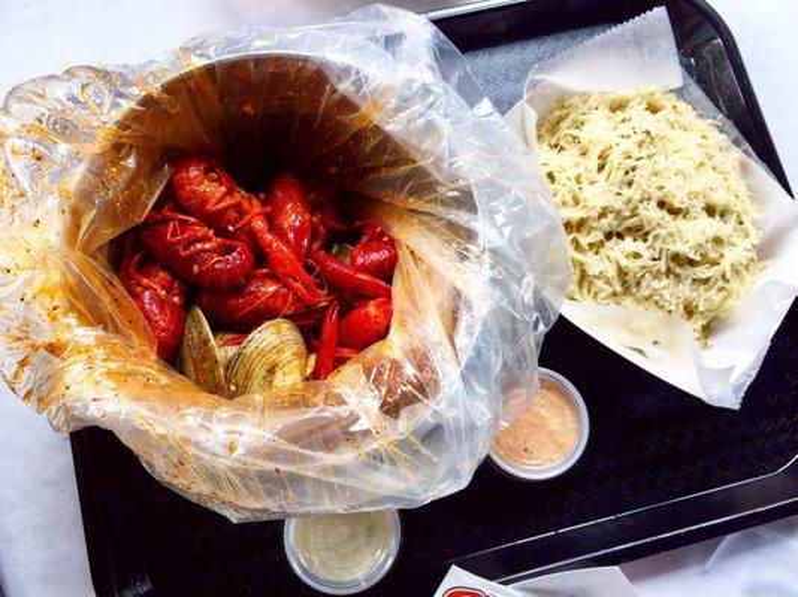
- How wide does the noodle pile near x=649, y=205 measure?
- 5 inches
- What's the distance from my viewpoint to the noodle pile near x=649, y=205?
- 32 inches
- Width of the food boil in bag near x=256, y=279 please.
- 6 inches
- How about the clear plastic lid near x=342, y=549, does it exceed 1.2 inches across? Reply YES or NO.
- YES
